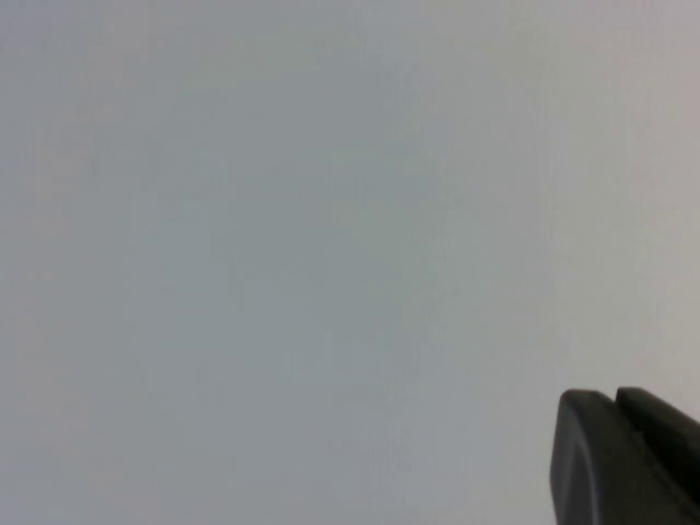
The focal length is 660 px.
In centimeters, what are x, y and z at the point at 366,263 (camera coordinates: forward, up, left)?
(41.1, 0.6, -1.3)

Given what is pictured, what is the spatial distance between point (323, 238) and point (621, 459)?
33.3 cm

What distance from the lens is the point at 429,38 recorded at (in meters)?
0.393

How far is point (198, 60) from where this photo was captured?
0.408m

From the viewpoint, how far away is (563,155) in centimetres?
39.7

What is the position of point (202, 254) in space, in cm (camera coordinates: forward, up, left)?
(42.1, 1.1, 9.1)

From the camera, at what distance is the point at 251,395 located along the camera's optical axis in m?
0.428

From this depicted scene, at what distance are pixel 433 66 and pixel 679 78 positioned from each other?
0.462 ft

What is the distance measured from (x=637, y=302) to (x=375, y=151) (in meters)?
0.183

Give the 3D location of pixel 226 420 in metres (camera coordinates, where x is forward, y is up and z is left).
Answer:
(0.431, -0.097, 0.077)

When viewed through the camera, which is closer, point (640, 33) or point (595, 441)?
point (595, 441)

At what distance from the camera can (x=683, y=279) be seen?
0.399 metres

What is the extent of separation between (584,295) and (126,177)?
295 mm

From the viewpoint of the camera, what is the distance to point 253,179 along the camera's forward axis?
41.2 cm

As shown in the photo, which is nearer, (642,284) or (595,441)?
(595,441)

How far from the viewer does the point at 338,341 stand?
41.9 centimetres

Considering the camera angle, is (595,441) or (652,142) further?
(652,142)

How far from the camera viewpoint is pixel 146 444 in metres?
0.436

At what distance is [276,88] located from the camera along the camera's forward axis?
405 mm

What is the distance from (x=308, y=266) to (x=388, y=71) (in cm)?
12.8

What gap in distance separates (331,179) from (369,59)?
7.5 cm
